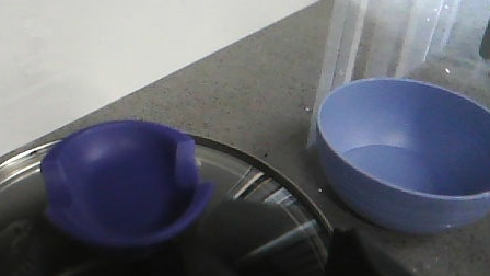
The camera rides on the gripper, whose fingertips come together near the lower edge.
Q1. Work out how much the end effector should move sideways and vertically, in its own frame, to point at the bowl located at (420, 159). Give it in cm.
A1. Move 20.8 centimeters to the right and 13.3 centimeters down.

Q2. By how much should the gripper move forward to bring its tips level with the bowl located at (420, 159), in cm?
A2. 32.6 centimeters from the fingertips.

